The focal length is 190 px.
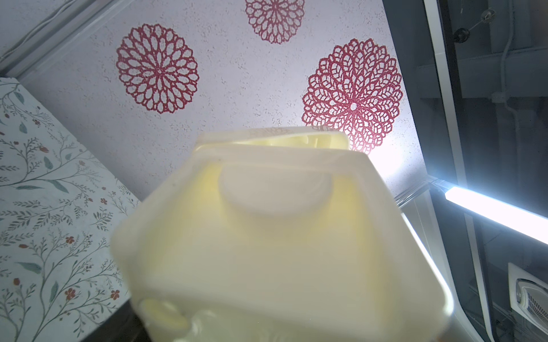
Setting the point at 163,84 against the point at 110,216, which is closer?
the point at 110,216

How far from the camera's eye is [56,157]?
0.412 metres

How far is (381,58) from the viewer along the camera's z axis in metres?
0.636

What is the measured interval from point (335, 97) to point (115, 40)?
658 mm

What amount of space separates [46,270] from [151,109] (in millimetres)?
412

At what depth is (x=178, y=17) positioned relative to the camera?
51.3 cm

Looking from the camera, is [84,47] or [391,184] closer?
[84,47]

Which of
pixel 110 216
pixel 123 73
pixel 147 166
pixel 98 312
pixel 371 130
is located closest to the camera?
pixel 98 312

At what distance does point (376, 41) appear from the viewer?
2.026ft

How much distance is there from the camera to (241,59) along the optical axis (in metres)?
0.565

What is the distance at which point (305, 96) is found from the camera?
0.627 m

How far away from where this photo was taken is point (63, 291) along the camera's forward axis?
29.5 centimetres

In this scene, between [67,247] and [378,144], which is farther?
[378,144]

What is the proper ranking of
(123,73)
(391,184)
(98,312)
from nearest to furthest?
(98,312)
(123,73)
(391,184)

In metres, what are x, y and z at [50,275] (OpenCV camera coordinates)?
(-0.321, 0.153, 0.291)

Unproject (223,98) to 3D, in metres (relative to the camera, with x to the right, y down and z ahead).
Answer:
(-0.113, -0.204, 0.587)

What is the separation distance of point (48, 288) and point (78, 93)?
462 millimetres

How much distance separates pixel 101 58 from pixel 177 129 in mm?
247

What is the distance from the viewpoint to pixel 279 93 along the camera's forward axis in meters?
0.611

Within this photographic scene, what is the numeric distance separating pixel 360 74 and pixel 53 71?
882mm

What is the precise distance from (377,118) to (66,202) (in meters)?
0.901

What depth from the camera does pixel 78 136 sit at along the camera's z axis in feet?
1.776

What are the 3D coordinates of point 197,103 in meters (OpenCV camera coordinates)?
(-0.192, -0.185, 0.579)
